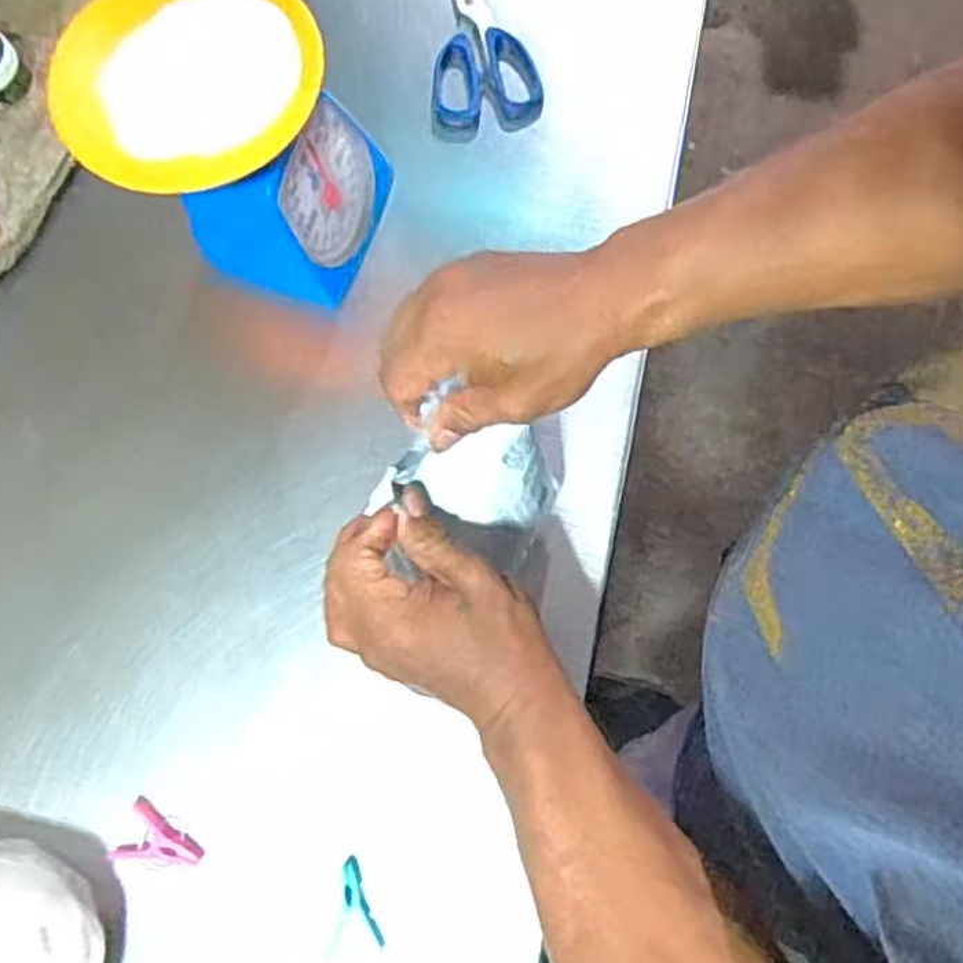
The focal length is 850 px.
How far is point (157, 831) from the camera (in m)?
0.53
